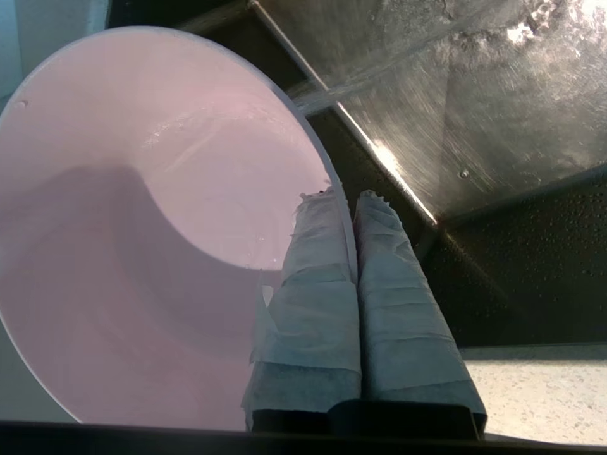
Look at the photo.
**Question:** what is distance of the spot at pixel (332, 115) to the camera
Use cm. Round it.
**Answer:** 55 centimetres

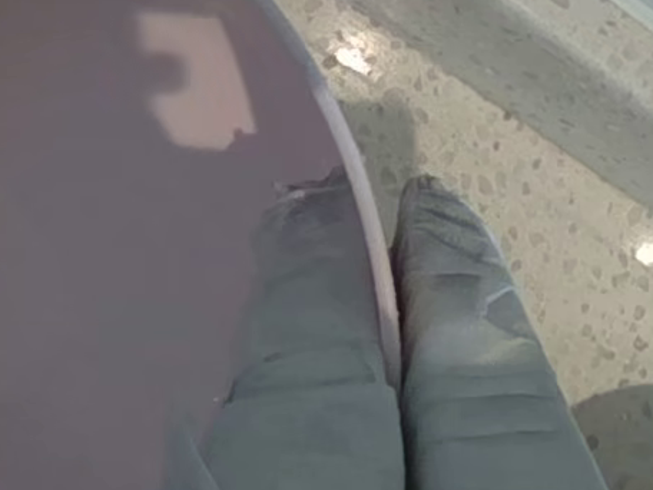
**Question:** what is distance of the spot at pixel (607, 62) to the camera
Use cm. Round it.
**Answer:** 18 centimetres

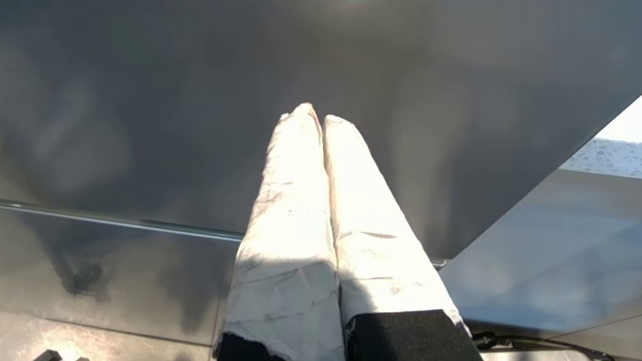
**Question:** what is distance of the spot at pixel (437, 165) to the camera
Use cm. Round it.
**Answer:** 19 centimetres

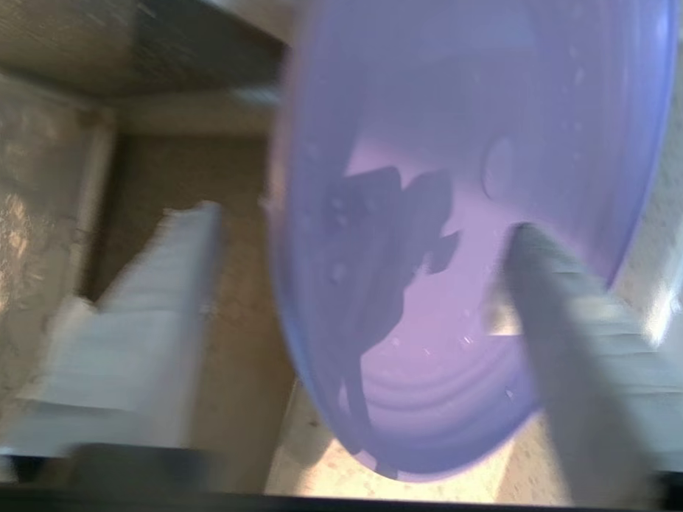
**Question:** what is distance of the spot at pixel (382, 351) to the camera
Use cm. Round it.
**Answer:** 15 centimetres

